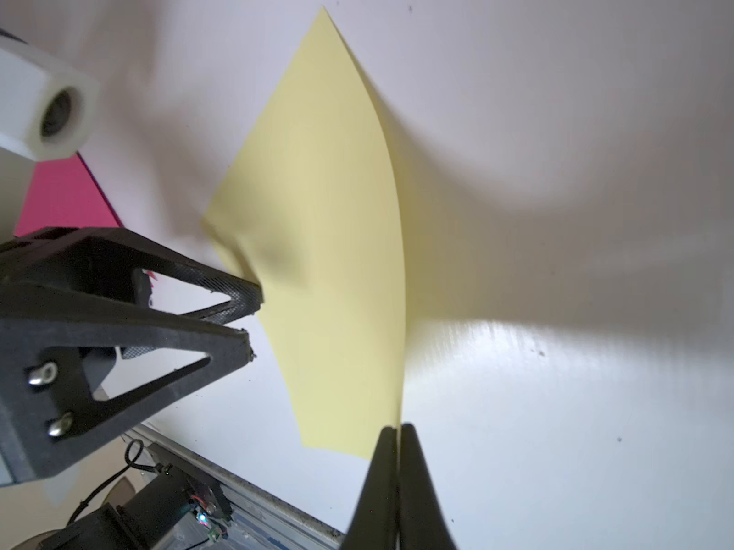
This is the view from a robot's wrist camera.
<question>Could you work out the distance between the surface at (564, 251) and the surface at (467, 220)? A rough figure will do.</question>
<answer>~3cm</answer>
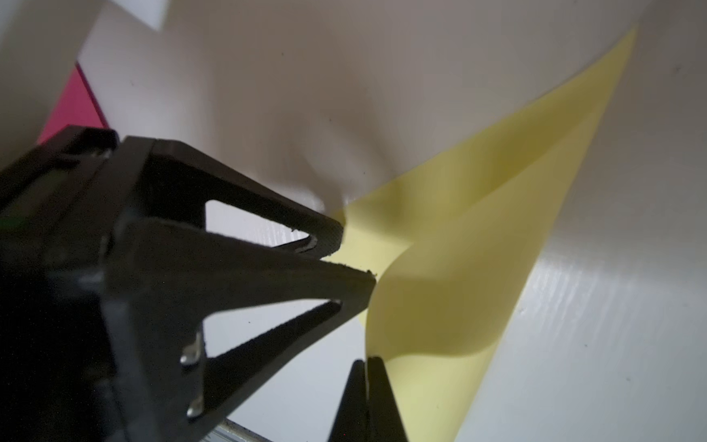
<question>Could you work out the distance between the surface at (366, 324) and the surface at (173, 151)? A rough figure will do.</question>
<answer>~11cm</answer>
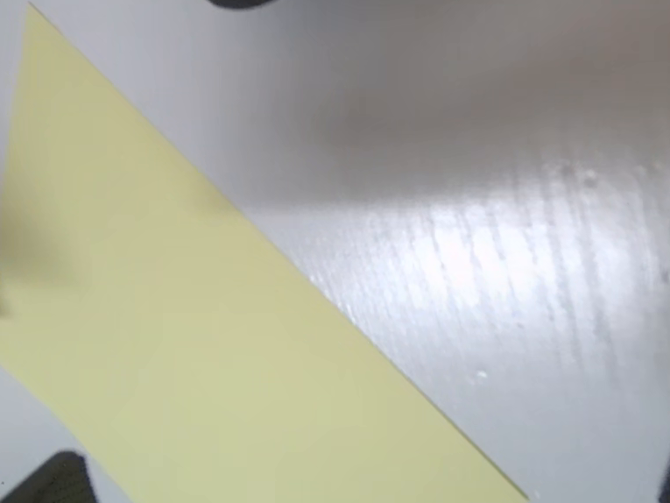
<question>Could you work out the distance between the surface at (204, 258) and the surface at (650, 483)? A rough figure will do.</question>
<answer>~9cm</answer>
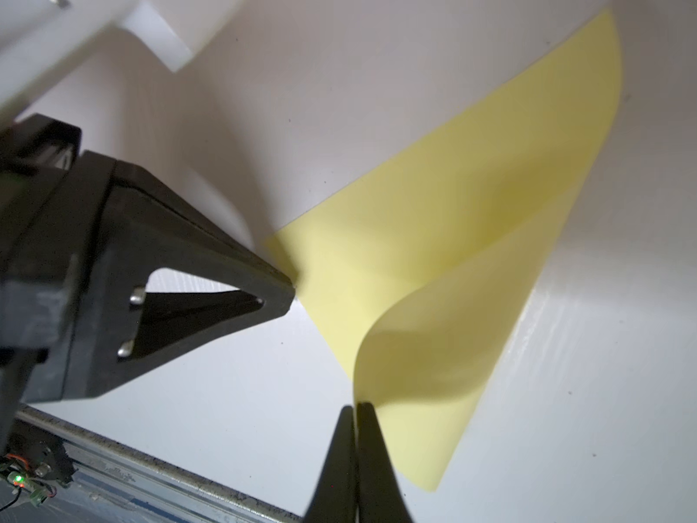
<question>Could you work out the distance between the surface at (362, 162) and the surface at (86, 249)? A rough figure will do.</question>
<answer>~9cm</answer>
